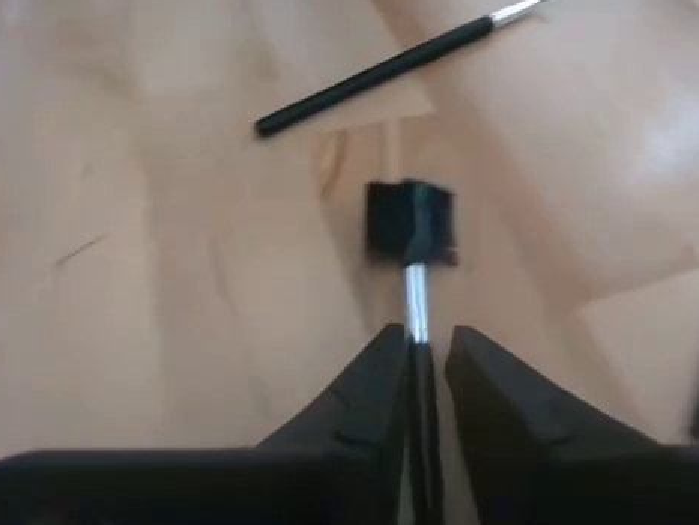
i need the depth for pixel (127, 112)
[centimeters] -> 11.7 cm
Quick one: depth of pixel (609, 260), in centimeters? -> 10.2 cm
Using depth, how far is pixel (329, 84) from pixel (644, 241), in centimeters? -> 8.5 cm
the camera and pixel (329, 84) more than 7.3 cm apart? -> yep
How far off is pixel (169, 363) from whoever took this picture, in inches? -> 3.4 in
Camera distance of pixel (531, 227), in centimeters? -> 10.5 cm
